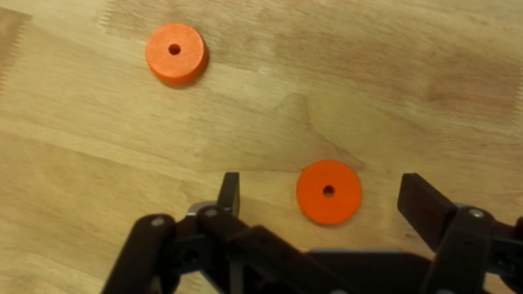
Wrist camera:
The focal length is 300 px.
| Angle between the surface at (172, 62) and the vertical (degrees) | 88° |
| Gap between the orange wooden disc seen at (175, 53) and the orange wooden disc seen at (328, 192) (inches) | 3.4 inches |
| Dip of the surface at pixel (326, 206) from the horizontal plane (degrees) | 4° |
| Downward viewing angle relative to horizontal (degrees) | 83° |
